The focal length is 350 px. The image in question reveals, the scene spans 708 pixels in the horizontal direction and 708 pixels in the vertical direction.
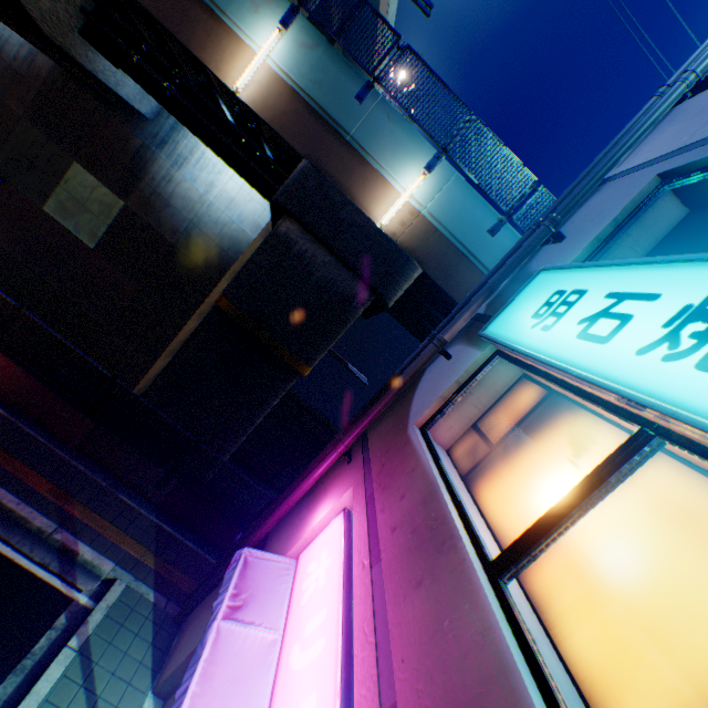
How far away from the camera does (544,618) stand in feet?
8.66

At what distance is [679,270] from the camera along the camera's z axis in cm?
295

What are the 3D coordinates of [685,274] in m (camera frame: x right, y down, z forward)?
(2.68, -0.64, 2.86)

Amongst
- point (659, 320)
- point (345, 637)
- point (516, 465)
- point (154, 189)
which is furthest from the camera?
point (154, 189)

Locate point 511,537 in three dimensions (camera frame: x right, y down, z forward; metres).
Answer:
(1.50, 1.74, 3.36)

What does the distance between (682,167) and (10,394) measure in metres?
13.4

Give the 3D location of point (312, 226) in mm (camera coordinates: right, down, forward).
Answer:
(-1088, -3350, 9281)

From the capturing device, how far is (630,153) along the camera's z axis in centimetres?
585

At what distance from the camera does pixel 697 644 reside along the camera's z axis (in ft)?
6.37

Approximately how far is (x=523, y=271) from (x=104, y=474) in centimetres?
1058

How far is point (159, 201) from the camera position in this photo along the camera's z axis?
18141 millimetres

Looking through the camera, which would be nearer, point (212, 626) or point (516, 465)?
point (516, 465)

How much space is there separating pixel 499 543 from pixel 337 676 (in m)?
1.87

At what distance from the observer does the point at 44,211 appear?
18188 mm

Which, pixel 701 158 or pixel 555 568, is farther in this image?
pixel 701 158

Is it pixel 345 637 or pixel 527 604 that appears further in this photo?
pixel 345 637

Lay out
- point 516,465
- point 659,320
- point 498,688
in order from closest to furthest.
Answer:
point 498,688 → point 659,320 → point 516,465

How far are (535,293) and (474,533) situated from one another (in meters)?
3.28

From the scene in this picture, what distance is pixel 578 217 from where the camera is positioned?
18.8 feet

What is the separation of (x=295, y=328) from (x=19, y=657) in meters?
7.93

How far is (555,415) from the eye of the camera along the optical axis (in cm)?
399

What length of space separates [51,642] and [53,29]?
1683 centimetres

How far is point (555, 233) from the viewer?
5.64 m
